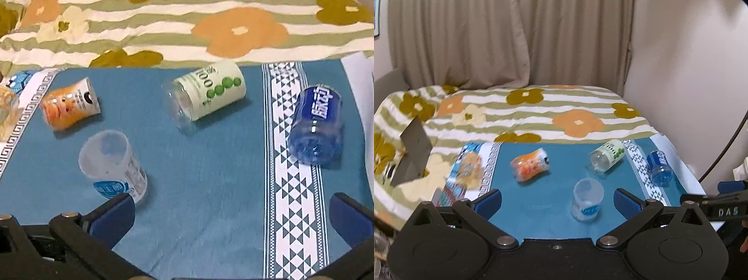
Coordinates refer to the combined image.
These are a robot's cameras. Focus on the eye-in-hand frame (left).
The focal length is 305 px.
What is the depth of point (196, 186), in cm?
35.8
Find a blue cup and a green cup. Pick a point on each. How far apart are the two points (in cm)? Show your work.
Blue cup: pixel (318, 124), depth ≈ 33.8 cm
Green cup: pixel (206, 95), depth ≈ 39.0 cm
Difference across the image ≈ 13.5 cm
Depth difference = 39.0 - 33.8 = 5.2 cm
Straight-line distance = √(difference across the image² + depth difference²) = √(13.5² + 5.2²) = 14.5 cm
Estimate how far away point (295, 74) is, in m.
0.487
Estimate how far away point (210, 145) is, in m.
0.397
